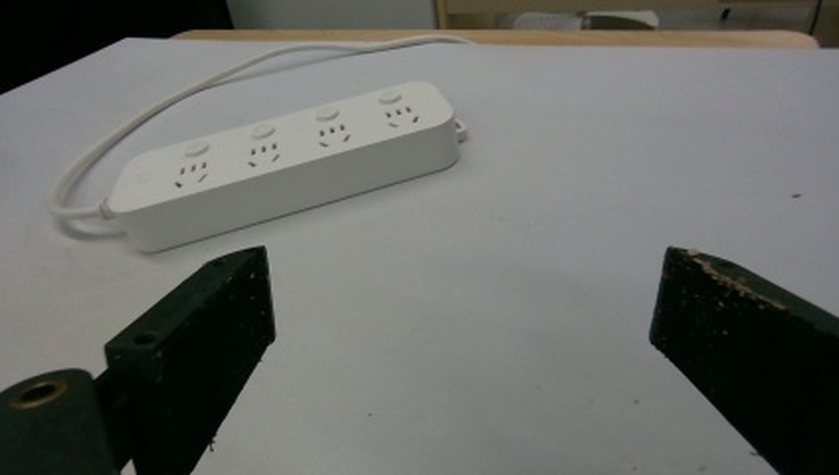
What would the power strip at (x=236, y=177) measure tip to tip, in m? End to end, the power strip at (x=236, y=177) spans about 0.194 m.
